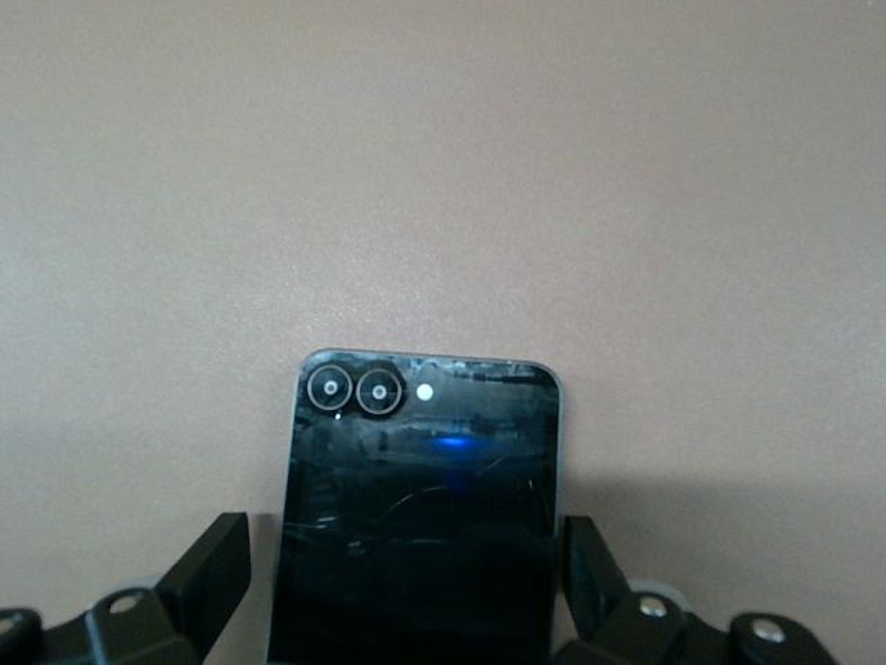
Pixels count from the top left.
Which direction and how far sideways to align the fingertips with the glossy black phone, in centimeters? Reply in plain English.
The left/right displacement of the glossy black phone relative to the tool tip is 0.4 cm right.
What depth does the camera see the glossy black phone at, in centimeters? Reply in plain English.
The camera is separated from the glossy black phone by 14.3 cm.
